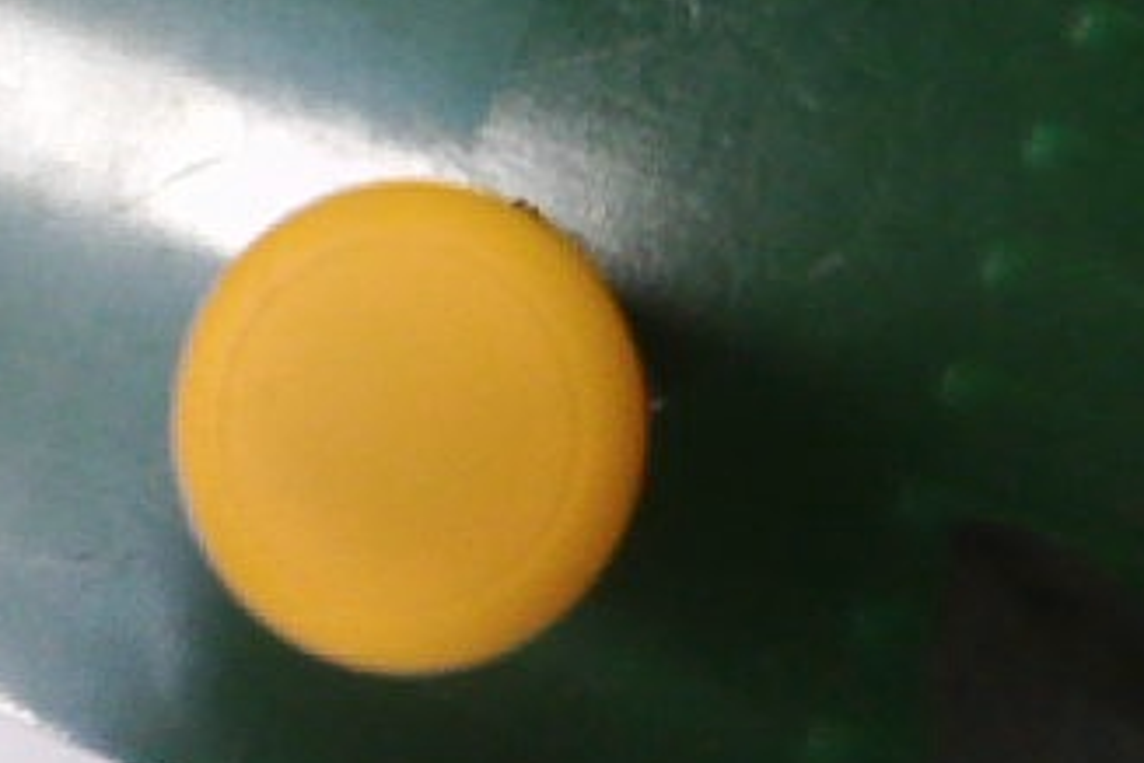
Not the length, the width: how wide is the yellow-capped button at pixel (411, 393)?
3.9 centimetres
